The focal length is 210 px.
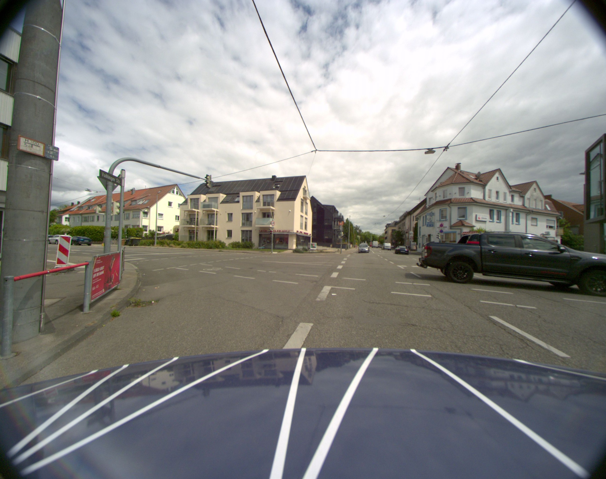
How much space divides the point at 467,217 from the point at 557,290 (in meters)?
27.6

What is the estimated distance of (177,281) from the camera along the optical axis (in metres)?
8.05

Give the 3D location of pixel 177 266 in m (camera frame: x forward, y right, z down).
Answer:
(11.70, -6.95, 1.35)

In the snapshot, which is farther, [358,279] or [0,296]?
[358,279]

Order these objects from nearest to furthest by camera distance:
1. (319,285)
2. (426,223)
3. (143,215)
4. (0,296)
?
(0,296)
(319,285)
(426,223)
(143,215)

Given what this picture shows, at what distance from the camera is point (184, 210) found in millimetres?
35559

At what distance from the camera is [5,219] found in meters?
2.78

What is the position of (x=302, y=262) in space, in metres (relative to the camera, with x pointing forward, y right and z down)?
(15.21, -0.12, 1.47)

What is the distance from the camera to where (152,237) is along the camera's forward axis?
39.3m

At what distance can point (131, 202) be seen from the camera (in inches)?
1959

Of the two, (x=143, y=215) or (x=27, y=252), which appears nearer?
(x=27, y=252)

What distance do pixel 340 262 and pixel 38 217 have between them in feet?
47.2

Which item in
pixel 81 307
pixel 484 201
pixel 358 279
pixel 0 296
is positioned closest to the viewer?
pixel 0 296

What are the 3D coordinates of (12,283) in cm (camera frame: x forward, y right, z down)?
(283, -388, 56)

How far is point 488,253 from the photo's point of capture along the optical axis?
7025mm

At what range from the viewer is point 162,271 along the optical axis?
32.5 ft

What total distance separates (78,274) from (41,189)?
1555mm

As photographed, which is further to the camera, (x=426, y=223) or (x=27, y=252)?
(x=426, y=223)

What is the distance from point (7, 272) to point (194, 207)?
38.1 meters

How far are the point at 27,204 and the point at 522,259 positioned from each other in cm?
1136

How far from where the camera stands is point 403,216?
240ft

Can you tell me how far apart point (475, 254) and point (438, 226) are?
28226 millimetres

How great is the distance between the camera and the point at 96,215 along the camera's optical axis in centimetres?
919
